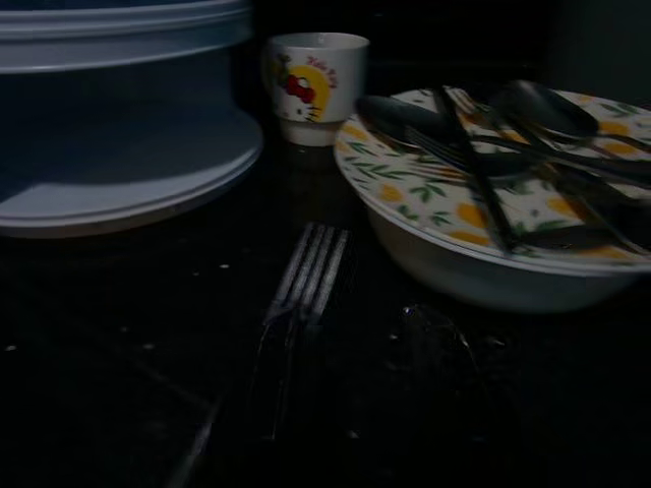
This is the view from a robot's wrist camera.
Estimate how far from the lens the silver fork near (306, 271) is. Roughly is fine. 19 centimeters
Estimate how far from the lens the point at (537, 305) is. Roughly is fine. 17 centimeters
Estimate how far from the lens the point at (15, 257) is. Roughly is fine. 22 centimeters
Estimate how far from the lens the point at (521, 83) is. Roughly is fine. 26 centimeters
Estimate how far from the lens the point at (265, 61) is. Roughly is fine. 34 centimeters
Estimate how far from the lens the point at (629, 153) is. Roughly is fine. 22 centimeters
